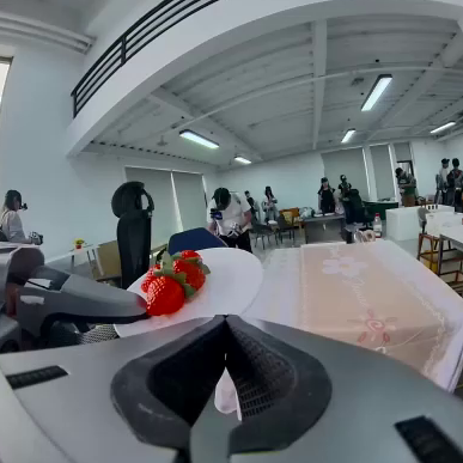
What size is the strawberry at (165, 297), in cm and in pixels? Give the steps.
Actual span ~ 3.3 cm
Edge pixels: (165, 275), (165, 314)
Apparent span = 314 - 275 = 39 px
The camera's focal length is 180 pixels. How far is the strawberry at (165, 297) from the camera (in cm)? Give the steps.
Distance = focal length * actual span / apparent span = 180 * 3.3 / 39 = 15.2 cm
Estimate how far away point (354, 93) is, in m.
2.404
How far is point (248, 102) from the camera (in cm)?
272.6
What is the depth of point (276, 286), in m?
0.580
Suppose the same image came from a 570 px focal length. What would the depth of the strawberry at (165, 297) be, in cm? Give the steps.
Distance = focal length * actual span / apparent span = 570 * 3.3 / 39 = 48.2 cm
